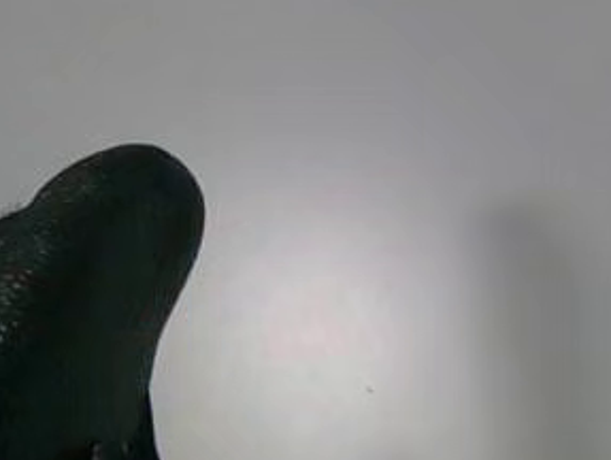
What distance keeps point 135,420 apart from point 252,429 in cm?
12.1

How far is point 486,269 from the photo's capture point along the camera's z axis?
212mm

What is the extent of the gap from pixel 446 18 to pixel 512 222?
0.082 metres

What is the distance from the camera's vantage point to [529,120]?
235mm

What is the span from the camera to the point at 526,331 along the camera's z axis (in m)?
0.201

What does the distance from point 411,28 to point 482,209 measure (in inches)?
2.95

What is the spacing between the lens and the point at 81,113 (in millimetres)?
282

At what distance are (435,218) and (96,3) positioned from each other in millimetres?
164

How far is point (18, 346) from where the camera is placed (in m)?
0.068

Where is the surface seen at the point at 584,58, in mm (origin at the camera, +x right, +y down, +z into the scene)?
(81, -49, 243)

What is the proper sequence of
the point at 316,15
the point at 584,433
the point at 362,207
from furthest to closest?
1. the point at 316,15
2. the point at 362,207
3. the point at 584,433

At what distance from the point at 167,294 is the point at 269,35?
0.201 m

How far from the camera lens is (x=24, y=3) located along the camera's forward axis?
329 mm

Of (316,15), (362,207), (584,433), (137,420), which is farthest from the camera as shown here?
(316,15)

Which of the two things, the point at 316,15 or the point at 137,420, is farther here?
the point at 316,15

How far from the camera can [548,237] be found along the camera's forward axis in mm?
212

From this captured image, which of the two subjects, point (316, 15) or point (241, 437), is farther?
point (316, 15)

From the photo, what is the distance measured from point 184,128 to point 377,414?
0.111 m

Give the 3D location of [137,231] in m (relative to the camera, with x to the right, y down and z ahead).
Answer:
(-0.016, 0.000, 0.087)

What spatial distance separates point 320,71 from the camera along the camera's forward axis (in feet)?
0.874

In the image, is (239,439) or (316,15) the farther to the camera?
(316,15)

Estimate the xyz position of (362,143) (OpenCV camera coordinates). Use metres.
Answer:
(0.016, -0.024, 0.245)

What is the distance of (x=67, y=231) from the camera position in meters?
0.079
